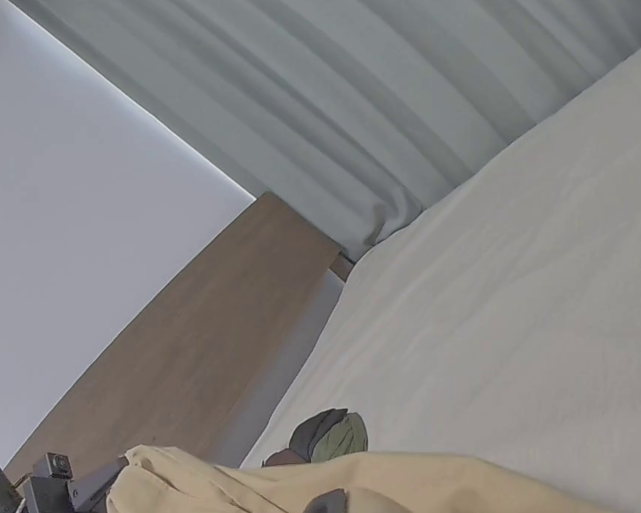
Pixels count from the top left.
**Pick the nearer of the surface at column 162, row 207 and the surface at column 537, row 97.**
surface at column 537, row 97

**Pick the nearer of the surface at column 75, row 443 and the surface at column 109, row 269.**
surface at column 75, row 443

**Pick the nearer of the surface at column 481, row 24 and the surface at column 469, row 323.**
surface at column 469, row 323

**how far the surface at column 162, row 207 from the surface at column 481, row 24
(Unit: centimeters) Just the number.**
119.5

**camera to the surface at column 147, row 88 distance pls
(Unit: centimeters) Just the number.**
144.2

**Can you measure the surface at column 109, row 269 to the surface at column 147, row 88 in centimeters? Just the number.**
76.3

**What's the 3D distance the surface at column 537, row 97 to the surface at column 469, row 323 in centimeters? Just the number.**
77.6

